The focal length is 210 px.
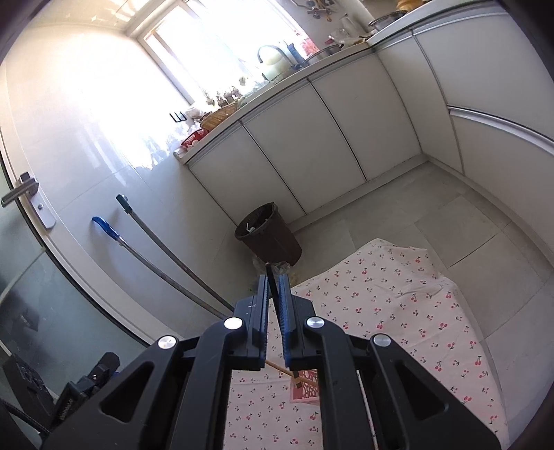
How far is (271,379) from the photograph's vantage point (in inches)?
15.27

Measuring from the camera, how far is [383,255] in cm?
46.2

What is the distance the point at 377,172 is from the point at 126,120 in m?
1.37

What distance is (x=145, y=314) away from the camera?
44.9 centimetres

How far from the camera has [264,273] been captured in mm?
1096

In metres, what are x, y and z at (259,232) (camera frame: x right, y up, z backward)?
(-0.063, -0.016, -0.970)

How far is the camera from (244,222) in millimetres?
1164

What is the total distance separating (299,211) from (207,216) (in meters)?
0.52

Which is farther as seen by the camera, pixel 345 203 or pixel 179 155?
pixel 345 203

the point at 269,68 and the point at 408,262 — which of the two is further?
the point at 269,68

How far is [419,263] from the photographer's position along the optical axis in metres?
0.42

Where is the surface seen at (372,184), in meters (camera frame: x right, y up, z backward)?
(0.564, 0.253, -1.111)

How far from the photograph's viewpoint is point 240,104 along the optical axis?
3.871 ft

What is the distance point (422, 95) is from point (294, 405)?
3.746 feet

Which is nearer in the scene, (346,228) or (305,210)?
(346,228)

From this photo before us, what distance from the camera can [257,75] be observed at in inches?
51.42

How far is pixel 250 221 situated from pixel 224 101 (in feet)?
3.26

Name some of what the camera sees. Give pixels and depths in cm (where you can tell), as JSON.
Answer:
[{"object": "black chopstick", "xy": [272, 277]}, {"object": "holder", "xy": [308, 384], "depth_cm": 27.9}]
